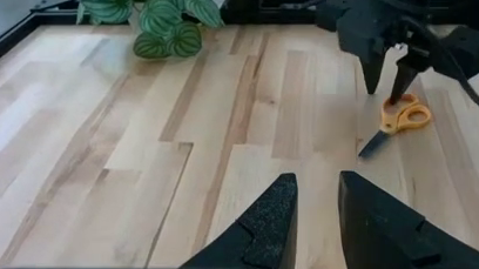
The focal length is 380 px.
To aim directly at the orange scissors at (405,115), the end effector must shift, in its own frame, down.
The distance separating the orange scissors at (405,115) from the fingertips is 34 cm.
